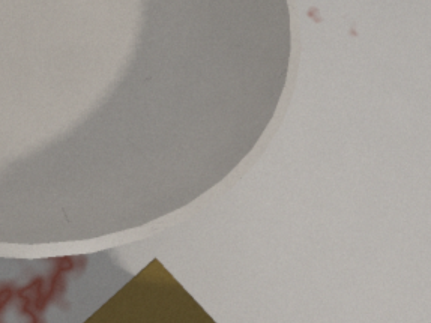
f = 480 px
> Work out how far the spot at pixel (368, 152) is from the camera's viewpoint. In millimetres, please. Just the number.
169
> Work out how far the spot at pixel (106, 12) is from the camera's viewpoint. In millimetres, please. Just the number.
158
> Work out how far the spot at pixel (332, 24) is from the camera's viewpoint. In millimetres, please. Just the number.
188
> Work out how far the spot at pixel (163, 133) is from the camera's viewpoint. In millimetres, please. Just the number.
144
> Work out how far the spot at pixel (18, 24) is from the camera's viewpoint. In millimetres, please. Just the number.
148
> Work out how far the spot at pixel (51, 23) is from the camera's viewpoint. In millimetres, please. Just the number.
152
